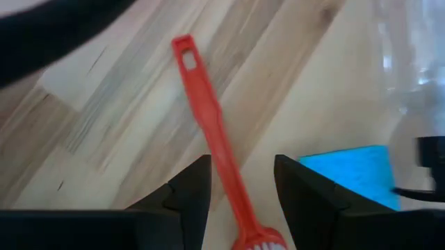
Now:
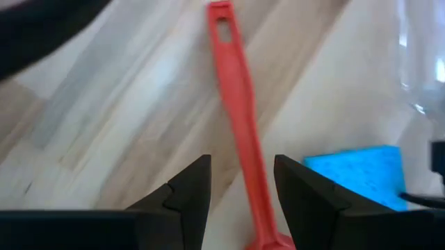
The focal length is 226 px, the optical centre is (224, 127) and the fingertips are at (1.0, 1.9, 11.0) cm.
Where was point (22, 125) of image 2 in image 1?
[59, 132]
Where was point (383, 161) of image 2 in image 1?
[372, 159]
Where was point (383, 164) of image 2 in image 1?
[373, 163]
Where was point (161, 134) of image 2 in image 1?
[171, 138]
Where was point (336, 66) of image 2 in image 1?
[324, 76]
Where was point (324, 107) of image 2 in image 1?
[315, 113]
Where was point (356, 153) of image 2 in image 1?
[346, 153]
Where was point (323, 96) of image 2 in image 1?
[313, 103]
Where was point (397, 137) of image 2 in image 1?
[387, 137]
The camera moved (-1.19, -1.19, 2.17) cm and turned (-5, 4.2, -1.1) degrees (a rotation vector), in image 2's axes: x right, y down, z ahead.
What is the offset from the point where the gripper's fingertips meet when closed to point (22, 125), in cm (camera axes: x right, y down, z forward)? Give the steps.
Match in image 1: (59, 132)
Lens distortion: small
Corrected for the turn = (59, 132) rotated by (5, -4.2, 1.1) degrees = (32, 108)
Disparity in y = 108 − 125 = -17 px
Pixels from centre = 108 − 127 = -19 px
Depth = (focal length × move down − pixels from centre × move ahead) ÷ disparity = (226 × (-1.19) − (-19) × 2.17) ÷ (-17) = (-268.94 − (-41.23)) ÷ (-17) = -227.71 ÷ (-17) = 13.4 cm
Right of the camera = (x − centre x) × depth ÷ focal length = (22 − 224) × 13.4 ÷ 226 = -12.0 cm
Down from the camera = (y − centre y) × depth ÷ focal length = (125 − 127) × 13.4 ÷ 226 = -0.1 cm
Offset = (right, down, depth) − fingertips = (-12.0, -0.1, 13.4) − (1.0, 1.9, 11.0) = (-13.0, -2.0, 2.4) cm
Is that point where the fingertips would close? no
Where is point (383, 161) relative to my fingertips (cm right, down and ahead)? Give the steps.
Match in image 1: (372, 159)
Lens distortion: small
Corrected for the turn = (372, 159) rotated by (5, -4.2, 1.1) degrees = (348, 141)
Disparity in x = 348 − 383 = -35 px
Pixels from centre = 348 − 224 = 124 px
Depth = (focal length × move right − pixels from centre × move ahead) ÷ disparity = (226 × (-1.19) − 124 × 2.17) ÷ (-35) = (-268.94 − 269.08) ÷ (-35) = -538.02 ÷ (-35) = 15.4 cm
Right of the camera ≈ 11.0 cm
Down from the camera ≈ 2.4 cm
Offset = (right, down, depth) − fingertips = (11.0, 2.4, 15.4) − (1.0, 1.9, 11.0) = (10.0, 0.5, 4.4) cm
Is that point where the fingertips would close? no
